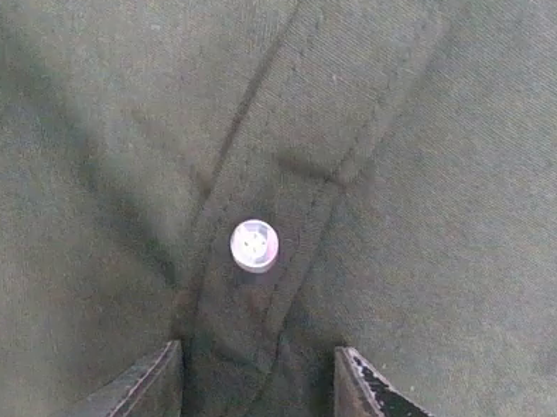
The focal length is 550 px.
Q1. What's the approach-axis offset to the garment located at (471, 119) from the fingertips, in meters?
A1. 0.023 meters

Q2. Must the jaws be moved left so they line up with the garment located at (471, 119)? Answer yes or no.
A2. no

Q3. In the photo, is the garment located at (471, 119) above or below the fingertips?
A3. above

